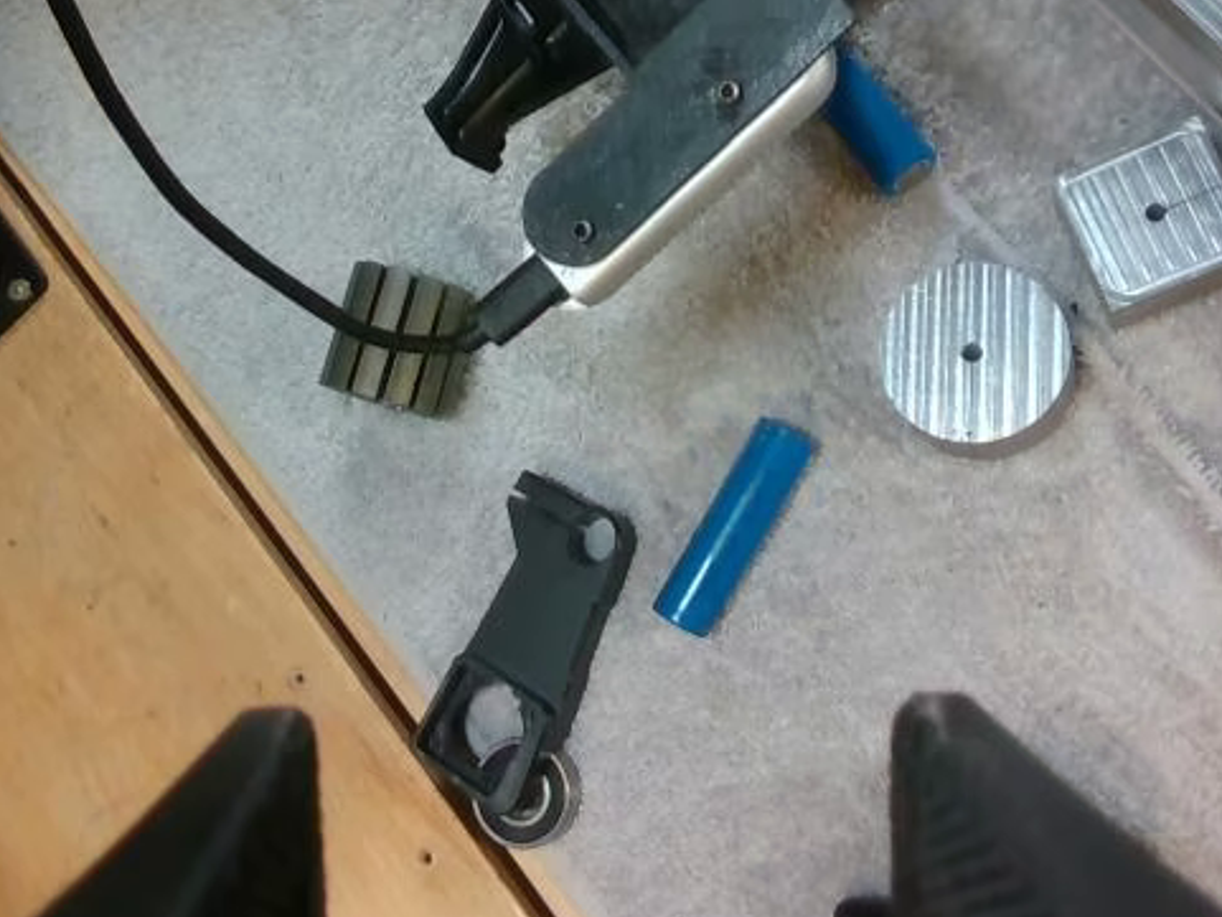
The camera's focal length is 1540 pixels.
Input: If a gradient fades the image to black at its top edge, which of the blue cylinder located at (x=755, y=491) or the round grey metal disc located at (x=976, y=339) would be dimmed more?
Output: The round grey metal disc.
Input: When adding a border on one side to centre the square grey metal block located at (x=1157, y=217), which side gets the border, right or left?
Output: Right.
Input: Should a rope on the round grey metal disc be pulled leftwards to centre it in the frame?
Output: Yes.
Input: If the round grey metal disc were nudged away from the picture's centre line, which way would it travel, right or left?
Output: Right.
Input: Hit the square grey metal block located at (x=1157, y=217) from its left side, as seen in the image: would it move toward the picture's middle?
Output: No.
